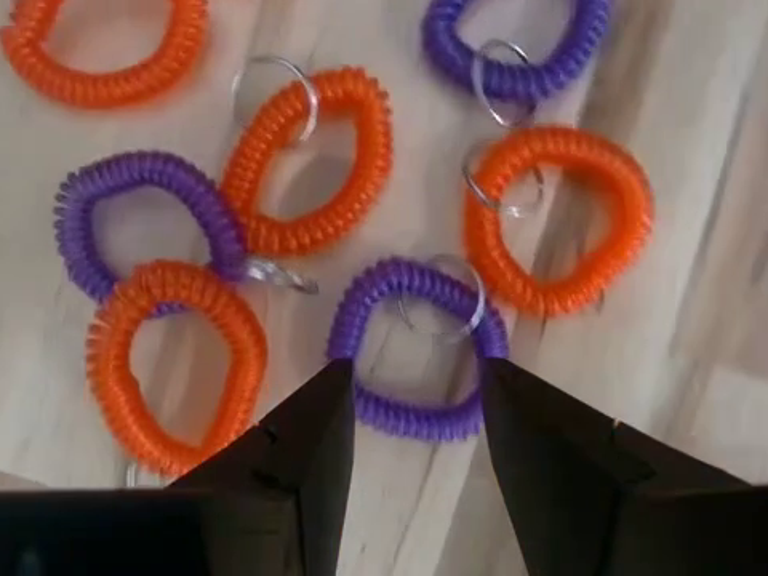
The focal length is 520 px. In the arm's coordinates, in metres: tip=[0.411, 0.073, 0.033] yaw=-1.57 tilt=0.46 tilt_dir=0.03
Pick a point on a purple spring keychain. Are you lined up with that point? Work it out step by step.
Purple spring keychain: at (397, 277)
Going straight down, the gripper lands at: (416, 367)
Offset right in the picture: about -0.005 m
Offset up in the picture: about 0.024 m
Picture right, in the arm's axes = (cos(yaw), sin(yaw)) = (cos(-1.57), sin(-1.57)) = (0.001, -1.000)
Picture up, in the arm's axes = (-sin(yaw), cos(yaw)) = (1.000, 0.001)
Move = offset right * picture right + offset up * picture up = -0.005 * (0.001, -1.000) + 0.024 * (1.000, 0.001) = (0.024, 0.005) m
Target = tip + move = (0.411, 0.073) + (0.024, 0.005) = (0.435, 0.078) m
Distance to move = sqrt(0.024^2 + 0.005^2) = 0.025 m
Lined up (within 0.02 m)? 0.025 >= 0.02, so no
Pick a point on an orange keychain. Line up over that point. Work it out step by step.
Orange keychain: at (562, 146)
Going straight down, the gripper lands at: (416, 367)
Offset right in the picture: about 0.040 m
Offset up in the picture: about 0.061 m
Picture right, in the arm's axes = (cos(yaw), sin(yaw)) = (cos(-1.57), sin(-1.57)) = (0.001, -1.000)
Picture up, in the arm's axes = (-sin(yaw), cos(yaw)) = (1.000, 0.001)
Move = offset right * picture right + offset up * picture up = 0.040 * (0.001, -1.000) + 0.061 * (1.000, 0.001) = (0.061, -0.040) m
Target = tip + move = (0.411, 0.073) + (0.061, -0.040) = (0.472, 0.033) m
Distance to move = sqrt(0.061^2 + (-0.040)^2) = 0.073 m
Lined up already (within 0.02 m)? 0.073 >= 0.02, so no
